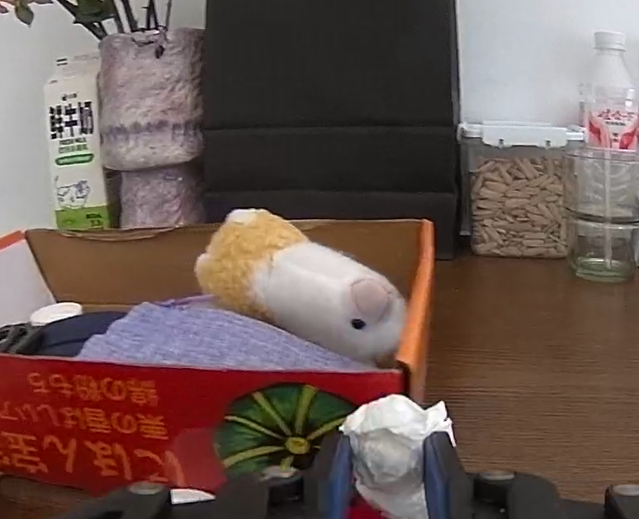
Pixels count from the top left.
Q: please estimate depth for the spot at pixel 403,102
A: approx. 552 millimeters
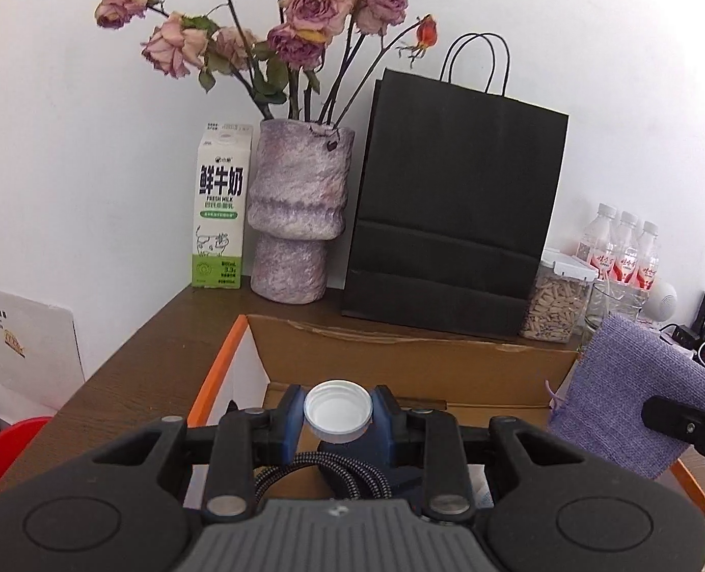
Q: please estimate depth for the spot at pixel 162,453
A: approx. 72 millimeters
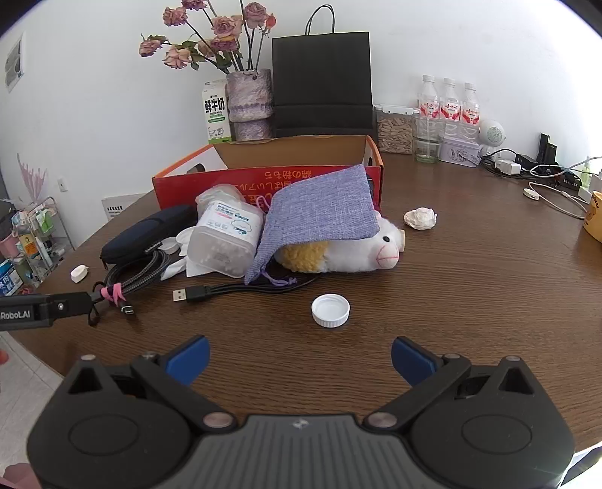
Q: please estimate depth for the spot at pixel 273,211
A: approx. 263 millimeters
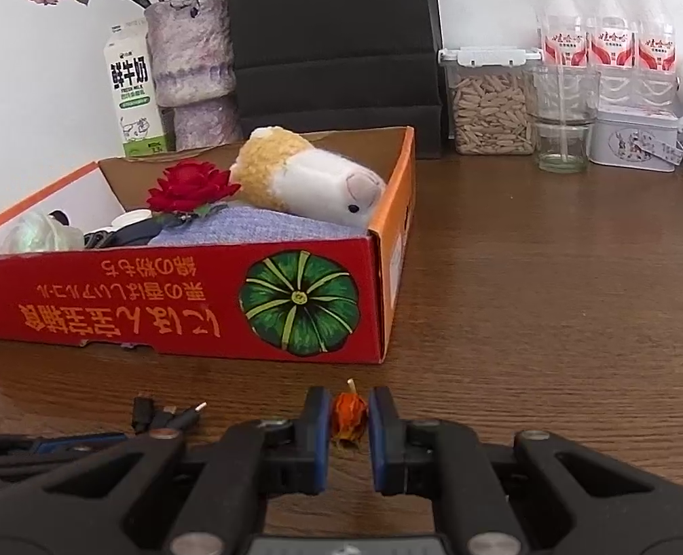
Q: please estimate depth for the spot at pixel 503,278
A: approx. 314 millimeters
